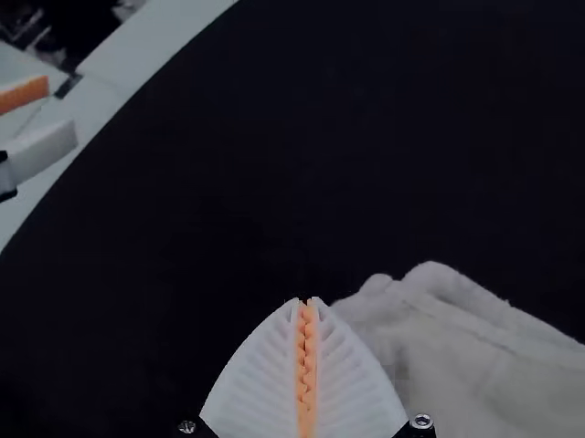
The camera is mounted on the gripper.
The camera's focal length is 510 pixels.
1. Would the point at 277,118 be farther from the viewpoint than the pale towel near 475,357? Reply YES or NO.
YES
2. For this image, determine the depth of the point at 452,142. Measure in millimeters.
306 millimeters
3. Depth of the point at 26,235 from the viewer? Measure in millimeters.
434 millimeters
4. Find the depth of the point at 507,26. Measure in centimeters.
36.0 centimeters
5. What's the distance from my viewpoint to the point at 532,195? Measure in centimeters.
26.1 centimeters
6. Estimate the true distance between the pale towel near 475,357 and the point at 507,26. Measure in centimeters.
29.4 centimeters
